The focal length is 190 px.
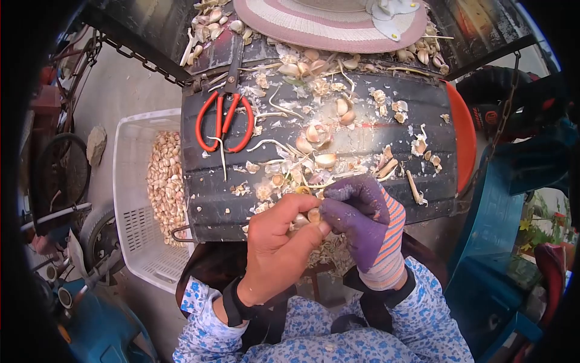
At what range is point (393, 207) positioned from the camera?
0.158m

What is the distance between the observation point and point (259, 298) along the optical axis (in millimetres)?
166

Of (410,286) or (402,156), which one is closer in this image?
(410,286)

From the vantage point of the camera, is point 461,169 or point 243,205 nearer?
point 243,205

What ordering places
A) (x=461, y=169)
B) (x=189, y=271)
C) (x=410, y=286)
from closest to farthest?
(x=410, y=286) → (x=189, y=271) → (x=461, y=169)

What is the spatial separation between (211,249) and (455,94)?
105.5 cm

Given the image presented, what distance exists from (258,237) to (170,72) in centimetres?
31.1

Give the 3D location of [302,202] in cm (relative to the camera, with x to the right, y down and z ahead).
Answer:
(0.1, 1.7, 17.8)

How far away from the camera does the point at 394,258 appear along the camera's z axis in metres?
0.159

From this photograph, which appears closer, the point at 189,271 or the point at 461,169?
the point at 189,271

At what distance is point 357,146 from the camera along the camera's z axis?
0.276 metres

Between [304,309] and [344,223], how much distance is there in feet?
1.089

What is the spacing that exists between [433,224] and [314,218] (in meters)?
0.858

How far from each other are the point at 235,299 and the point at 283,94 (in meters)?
0.290

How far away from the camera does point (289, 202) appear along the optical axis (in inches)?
6.79

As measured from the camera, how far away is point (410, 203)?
28.9 cm

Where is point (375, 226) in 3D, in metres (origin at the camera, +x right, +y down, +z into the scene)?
(0.067, 0.038, 0.156)

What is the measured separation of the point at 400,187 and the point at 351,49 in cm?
23.8

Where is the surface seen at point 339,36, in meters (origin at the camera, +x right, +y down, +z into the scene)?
(0.062, -0.236, 0.220)

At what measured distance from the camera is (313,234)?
0.175m

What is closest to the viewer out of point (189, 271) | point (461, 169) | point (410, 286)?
point (410, 286)

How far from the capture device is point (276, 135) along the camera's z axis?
272 mm

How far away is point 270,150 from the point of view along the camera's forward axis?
274mm
